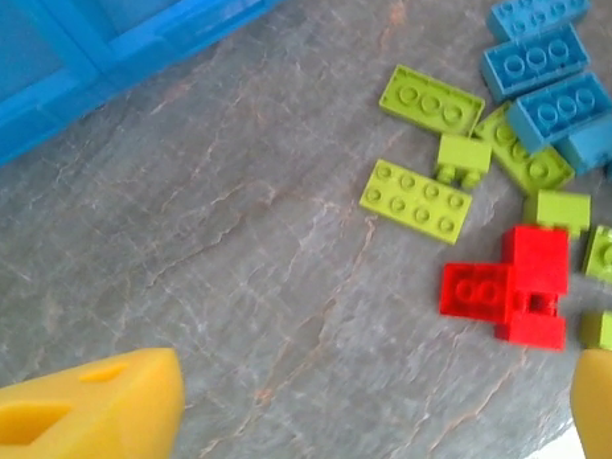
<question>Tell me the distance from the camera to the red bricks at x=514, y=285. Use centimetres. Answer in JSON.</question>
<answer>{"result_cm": 29.5}</answer>
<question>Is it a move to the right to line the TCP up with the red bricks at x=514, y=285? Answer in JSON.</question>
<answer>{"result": true}</answer>
